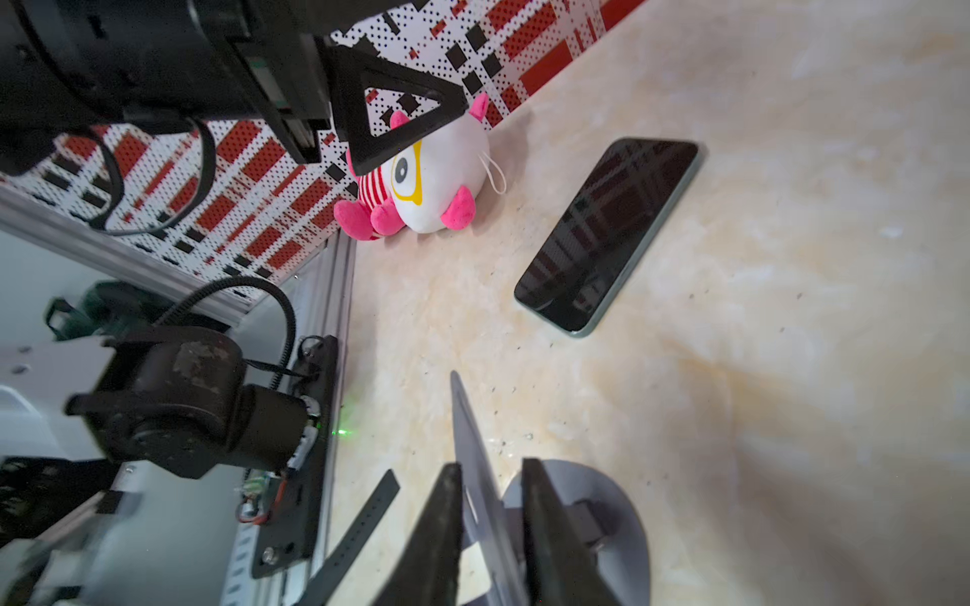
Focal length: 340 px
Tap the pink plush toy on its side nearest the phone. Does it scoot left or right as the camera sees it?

Left.

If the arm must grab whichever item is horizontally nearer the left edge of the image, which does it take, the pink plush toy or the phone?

The pink plush toy.

